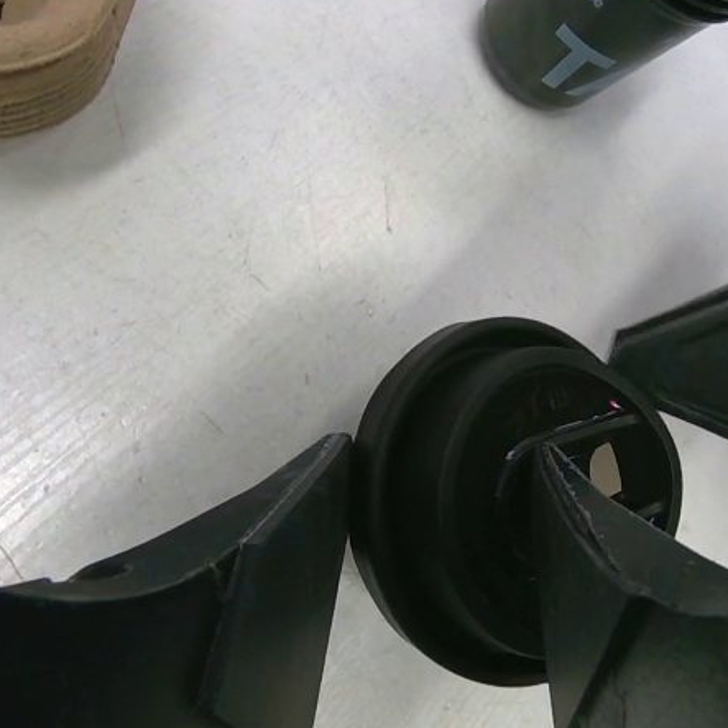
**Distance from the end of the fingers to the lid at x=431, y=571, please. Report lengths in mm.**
27 millimeters.

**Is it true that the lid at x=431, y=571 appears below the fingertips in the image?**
Yes.

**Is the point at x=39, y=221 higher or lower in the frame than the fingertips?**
Higher.

